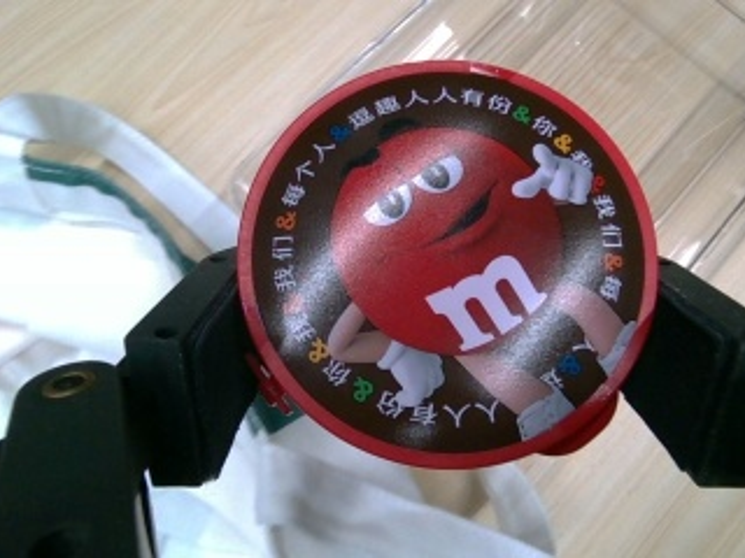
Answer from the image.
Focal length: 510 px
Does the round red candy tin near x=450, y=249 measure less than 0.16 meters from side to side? Yes.
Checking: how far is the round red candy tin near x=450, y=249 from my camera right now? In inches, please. 3.3 inches.
